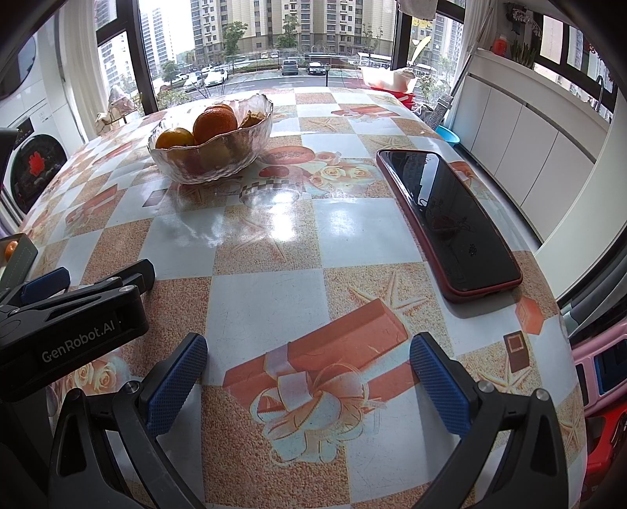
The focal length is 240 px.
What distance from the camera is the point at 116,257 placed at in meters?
0.147

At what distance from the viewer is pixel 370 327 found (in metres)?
0.118

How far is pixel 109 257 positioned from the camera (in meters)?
0.146

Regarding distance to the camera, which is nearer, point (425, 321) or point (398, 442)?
point (398, 442)

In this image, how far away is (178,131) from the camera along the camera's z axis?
152 mm

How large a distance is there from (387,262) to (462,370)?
8.2 cm

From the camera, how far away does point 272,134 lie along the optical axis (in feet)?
0.815

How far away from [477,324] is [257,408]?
5.12 inches

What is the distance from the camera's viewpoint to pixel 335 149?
0.736 ft

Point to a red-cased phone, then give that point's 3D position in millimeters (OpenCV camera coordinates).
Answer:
(450,219), at (105, -35, 151)

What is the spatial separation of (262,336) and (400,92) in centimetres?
151.2

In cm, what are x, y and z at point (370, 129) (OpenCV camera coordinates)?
(7.9, -17.4, 26.0)

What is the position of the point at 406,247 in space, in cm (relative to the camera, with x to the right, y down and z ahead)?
(6.5, -1.3, 14.9)

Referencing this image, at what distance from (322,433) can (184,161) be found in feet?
0.650

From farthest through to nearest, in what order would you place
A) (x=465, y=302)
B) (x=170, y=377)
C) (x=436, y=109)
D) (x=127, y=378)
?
(x=436, y=109) → (x=465, y=302) → (x=127, y=378) → (x=170, y=377)

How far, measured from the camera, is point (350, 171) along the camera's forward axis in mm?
200

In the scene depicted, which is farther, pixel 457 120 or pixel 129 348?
pixel 457 120

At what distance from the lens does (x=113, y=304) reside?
0.229ft
